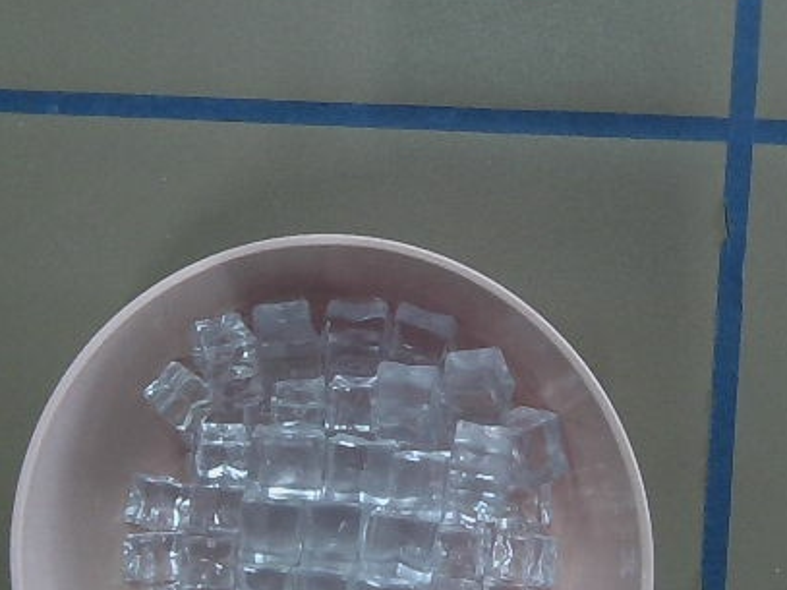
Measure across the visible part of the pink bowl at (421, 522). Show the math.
Actual size ≈ 20.2 cm
Edges: (12, 522), (648, 522)
Apparent size = 648 - 12 = 636 px
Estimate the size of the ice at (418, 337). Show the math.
Actual size ≈ 2.3 cm
Edges: (392, 329), (451, 347)
Apparent size = sqrt((451 - 392)^2 + (347 - 329)^2) = 62 px
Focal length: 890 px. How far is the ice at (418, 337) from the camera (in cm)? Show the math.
Depth = focal length * actual size / apparent size = 890 * 2.3 / 62 = 33.0 cm
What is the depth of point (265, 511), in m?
0.33
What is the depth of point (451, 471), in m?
0.32
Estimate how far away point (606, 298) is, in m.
0.37
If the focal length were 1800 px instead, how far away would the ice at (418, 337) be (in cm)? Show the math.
Depth = focal length * actual size / apparent size = 1800 * 2.3 / 62 = 66.8 cm
